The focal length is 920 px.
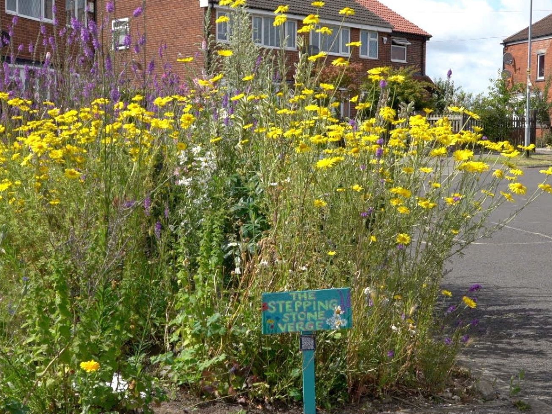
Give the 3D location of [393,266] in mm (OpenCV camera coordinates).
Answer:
(682, 341, 5328)

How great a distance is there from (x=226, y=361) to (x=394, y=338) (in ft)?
3.13

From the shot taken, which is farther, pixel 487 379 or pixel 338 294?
pixel 487 379

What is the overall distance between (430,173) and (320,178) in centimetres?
76

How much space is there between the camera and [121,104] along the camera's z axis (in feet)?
20.3

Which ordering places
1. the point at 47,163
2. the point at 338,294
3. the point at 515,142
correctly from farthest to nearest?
the point at 515,142
the point at 47,163
the point at 338,294

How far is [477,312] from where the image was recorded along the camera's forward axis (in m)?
7.93

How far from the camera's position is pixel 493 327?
7.39m

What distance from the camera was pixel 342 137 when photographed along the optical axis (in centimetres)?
562

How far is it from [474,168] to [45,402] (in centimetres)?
254

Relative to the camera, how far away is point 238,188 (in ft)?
18.9

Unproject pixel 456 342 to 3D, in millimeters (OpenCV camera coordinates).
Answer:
(1028, 774, 5249)

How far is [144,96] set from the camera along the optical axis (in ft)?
21.7

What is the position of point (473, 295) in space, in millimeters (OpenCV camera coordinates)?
(1864, 837, 8708)

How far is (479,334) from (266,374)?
2.66 m

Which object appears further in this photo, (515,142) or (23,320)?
(515,142)

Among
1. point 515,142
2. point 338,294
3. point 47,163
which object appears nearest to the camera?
point 338,294

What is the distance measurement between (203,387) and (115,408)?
0.59m

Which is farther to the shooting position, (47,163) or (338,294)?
(47,163)

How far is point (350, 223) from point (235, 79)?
7.61 feet

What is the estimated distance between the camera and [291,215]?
5097 millimetres

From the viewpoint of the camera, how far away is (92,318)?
173 inches

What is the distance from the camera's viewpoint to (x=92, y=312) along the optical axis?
4.43 meters
